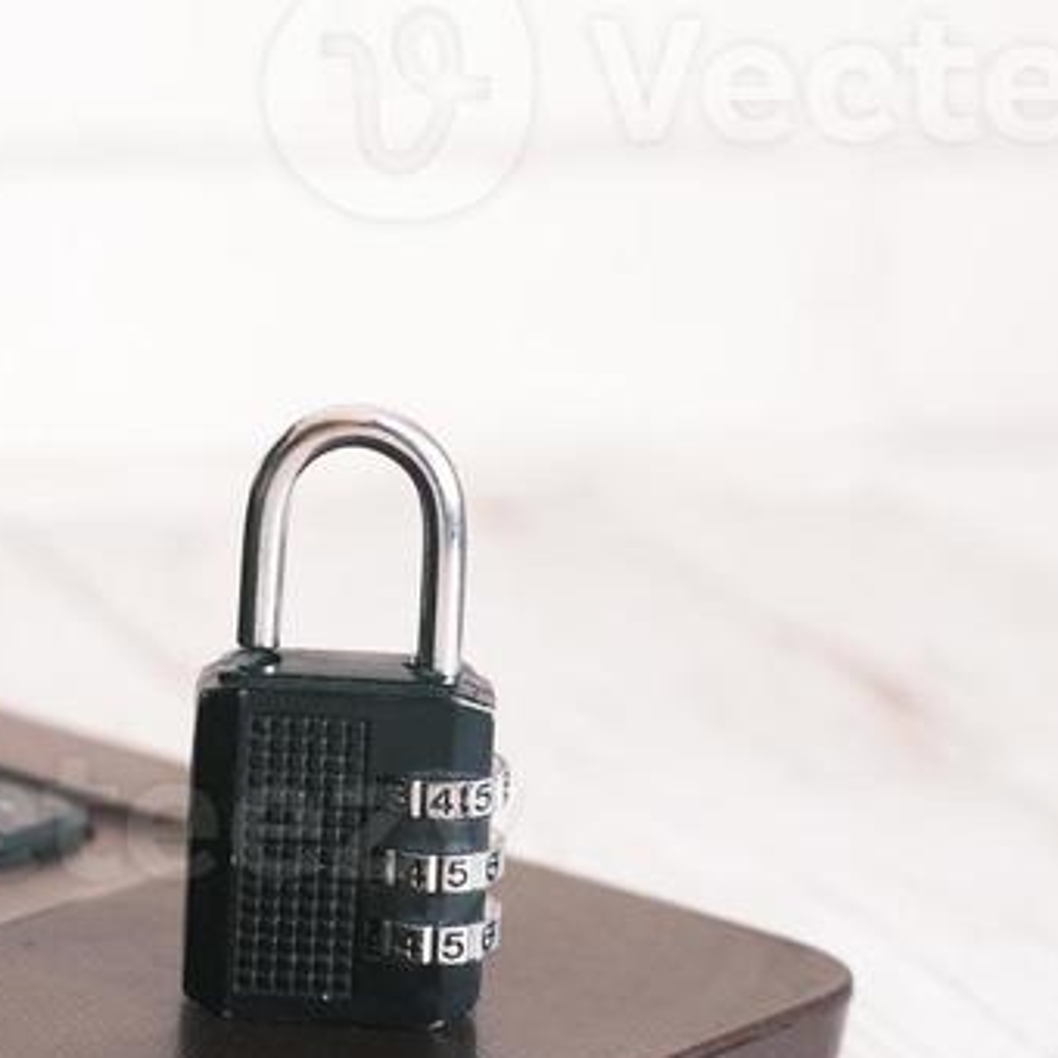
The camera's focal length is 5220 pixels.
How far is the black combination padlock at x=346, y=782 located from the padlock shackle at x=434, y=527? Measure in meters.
Around 0.03m
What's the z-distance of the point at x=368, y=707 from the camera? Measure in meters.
Around 0.52m
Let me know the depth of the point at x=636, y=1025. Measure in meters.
Around 0.52m
